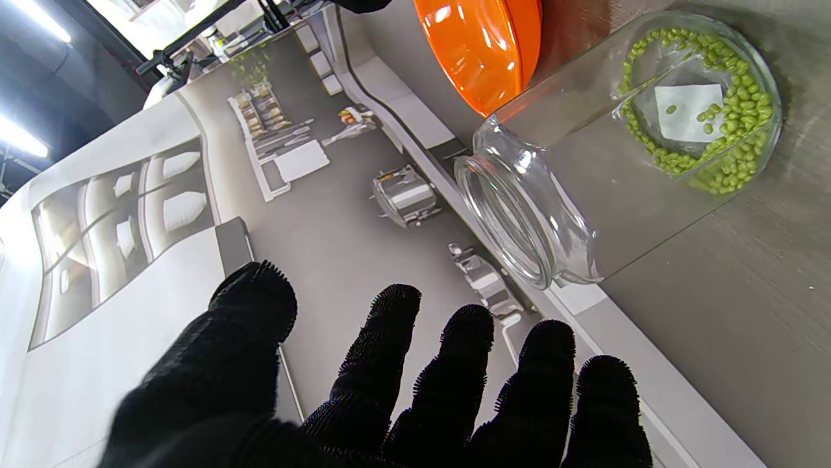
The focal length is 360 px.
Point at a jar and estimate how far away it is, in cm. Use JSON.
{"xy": [633, 142], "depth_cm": 17.0}
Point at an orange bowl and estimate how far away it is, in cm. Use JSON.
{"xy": [483, 33], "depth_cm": 35.9}
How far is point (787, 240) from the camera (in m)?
0.208
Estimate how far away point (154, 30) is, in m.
2.426
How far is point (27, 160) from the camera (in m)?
2.598
